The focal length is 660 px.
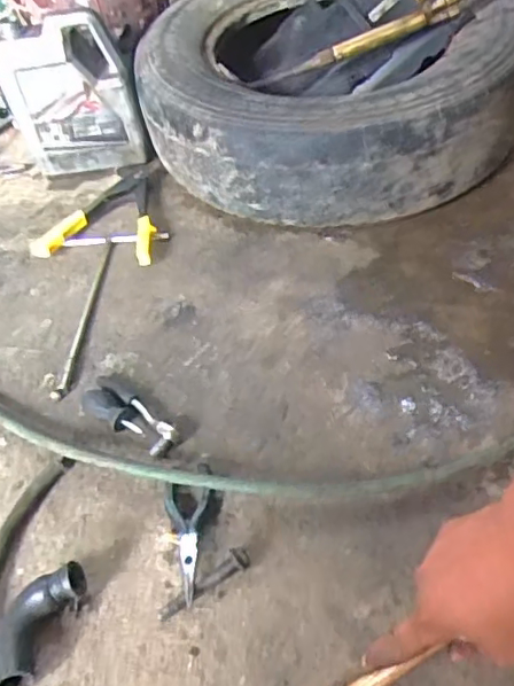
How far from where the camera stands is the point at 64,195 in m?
1.139

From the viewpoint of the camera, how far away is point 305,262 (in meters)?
0.978

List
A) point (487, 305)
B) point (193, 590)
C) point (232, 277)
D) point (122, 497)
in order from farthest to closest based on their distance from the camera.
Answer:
1. point (232, 277)
2. point (487, 305)
3. point (122, 497)
4. point (193, 590)

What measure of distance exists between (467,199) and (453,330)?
10.54 inches

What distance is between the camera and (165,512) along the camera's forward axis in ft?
2.451

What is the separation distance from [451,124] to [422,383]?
1.231ft

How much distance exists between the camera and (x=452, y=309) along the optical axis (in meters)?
0.878

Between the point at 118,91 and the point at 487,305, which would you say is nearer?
the point at 487,305

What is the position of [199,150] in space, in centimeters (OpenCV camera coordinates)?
(-8.4, -28.0, 95.7)

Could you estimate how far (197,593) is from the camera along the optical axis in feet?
2.226

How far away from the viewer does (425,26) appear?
1040 millimetres

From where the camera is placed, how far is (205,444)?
78.8 cm

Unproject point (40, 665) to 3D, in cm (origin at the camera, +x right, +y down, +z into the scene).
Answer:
(-20.6, 30.9, 66.7)

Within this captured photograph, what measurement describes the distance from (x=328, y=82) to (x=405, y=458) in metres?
0.652

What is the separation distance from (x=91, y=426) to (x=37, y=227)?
1.363ft

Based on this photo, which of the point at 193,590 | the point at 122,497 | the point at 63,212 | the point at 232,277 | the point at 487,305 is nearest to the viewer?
the point at 193,590

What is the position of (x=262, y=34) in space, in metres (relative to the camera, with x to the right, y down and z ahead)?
(0.009, -0.560, 1.178)

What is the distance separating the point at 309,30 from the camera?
115.3 centimetres

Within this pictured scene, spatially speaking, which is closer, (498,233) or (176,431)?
(176,431)

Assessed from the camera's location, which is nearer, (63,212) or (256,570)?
(256,570)

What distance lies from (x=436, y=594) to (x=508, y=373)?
15.77 inches

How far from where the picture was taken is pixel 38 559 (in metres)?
0.735

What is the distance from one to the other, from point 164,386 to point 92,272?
252 mm
